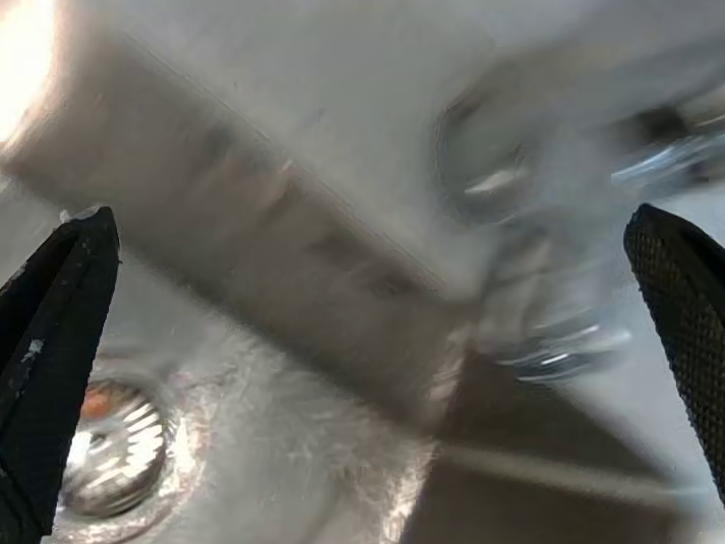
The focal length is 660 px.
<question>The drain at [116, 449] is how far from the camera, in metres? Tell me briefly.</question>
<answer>The distance from the camera to the drain at [116, 449] is 0.415 metres.</answer>
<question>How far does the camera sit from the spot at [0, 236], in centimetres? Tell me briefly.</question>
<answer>The spot at [0, 236] is at a depth of 36.4 centimetres.</answer>
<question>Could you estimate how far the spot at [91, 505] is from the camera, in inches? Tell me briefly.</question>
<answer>The spot at [91, 505] is at a depth of 16.0 inches.</answer>
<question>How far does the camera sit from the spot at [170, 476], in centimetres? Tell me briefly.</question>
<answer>The spot at [170, 476] sits 43.8 centimetres from the camera.</answer>
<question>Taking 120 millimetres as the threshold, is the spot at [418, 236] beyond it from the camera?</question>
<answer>Yes</answer>
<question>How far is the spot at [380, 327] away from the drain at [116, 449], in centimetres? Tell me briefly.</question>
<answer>As the crow flies, the spot at [380, 327] to the drain at [116, 449] is 18.8 centimetres.</answer>
